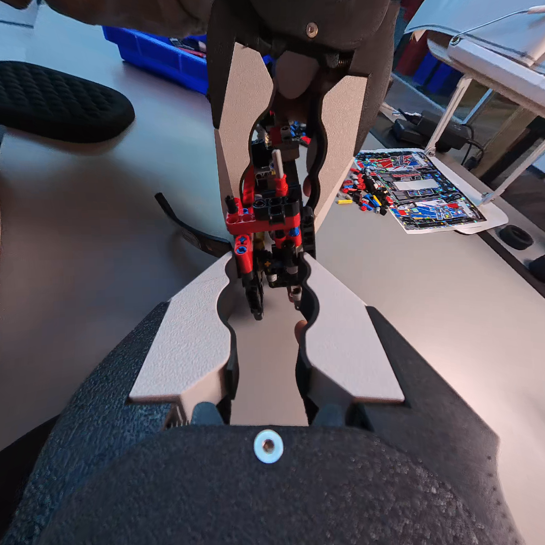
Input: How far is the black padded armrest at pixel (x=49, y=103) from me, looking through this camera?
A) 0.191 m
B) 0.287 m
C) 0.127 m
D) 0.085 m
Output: B) 0.287 m
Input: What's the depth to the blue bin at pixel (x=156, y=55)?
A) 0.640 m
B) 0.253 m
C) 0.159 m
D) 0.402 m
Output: D) 0.402 m
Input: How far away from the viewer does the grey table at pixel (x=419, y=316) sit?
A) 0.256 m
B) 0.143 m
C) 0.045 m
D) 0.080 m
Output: A) 0.256 m
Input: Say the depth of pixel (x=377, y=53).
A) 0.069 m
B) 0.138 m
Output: B) 0.138 m
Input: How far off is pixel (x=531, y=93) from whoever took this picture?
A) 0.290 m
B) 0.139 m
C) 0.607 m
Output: A) 0.290 m
